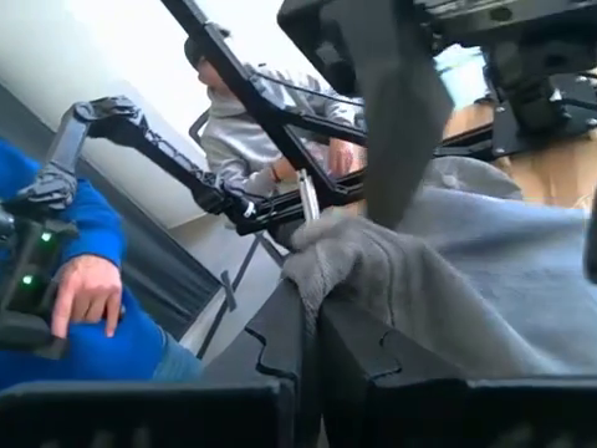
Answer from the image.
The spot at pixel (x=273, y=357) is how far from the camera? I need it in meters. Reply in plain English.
From the lens, the spot at pixel (x=273, y=357) is about 0.06 m away.
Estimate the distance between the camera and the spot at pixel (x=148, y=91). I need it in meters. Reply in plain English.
Along the camera's viewing axis, the spot at pixel (x=148, y=91) is 2.65 m out.
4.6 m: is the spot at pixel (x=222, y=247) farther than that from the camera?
no
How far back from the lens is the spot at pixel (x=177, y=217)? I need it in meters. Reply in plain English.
The spot at pixel (x=177, y=217) sits 3.69 m from the camera.
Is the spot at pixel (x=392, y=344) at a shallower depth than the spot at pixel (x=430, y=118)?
yes
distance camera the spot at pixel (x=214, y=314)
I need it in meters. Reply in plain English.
Looking through the camera, the spot at pixel (x=214, y=314) is about 2.49 m away.
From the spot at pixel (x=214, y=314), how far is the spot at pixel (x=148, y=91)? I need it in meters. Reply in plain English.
As the crow flies, the spot at pixel (x=214, y=314) to the spot at pixel (x=148, y=91) is 1.56 m.
